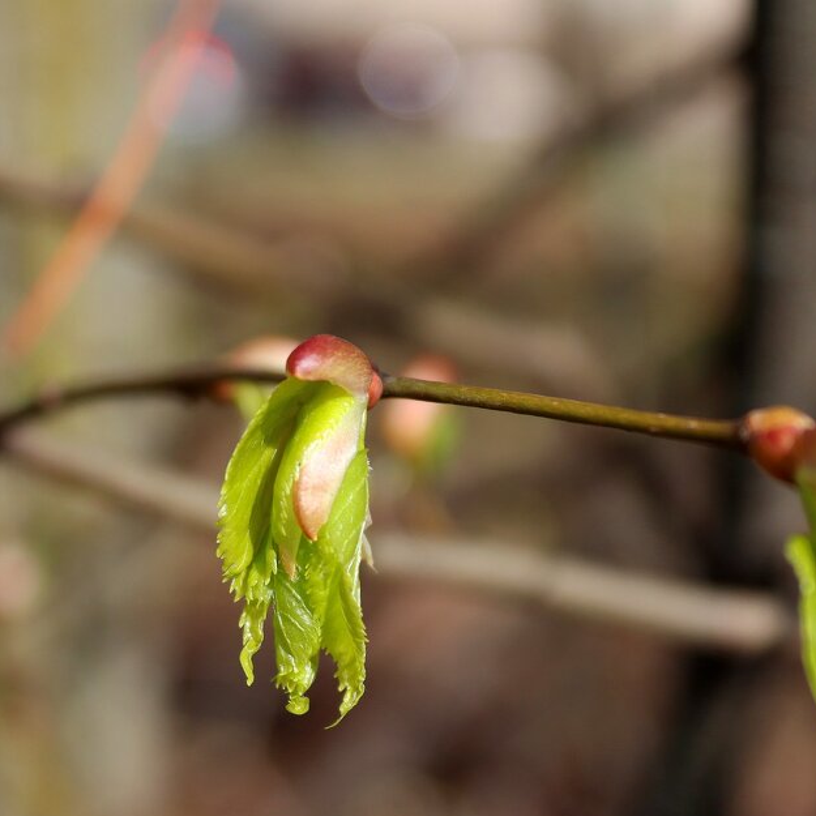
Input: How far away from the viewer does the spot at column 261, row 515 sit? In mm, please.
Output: ~124 millimetres
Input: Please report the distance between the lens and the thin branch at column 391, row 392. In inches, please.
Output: ~4.8 inches
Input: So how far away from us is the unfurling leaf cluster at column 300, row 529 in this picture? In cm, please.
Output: ~11.8 centimetres
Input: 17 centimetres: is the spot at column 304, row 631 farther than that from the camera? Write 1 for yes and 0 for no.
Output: 0
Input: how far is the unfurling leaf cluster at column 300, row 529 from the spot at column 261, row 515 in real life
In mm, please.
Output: ~6 millimetres
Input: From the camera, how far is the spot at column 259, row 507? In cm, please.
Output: ~12.4 centimetres
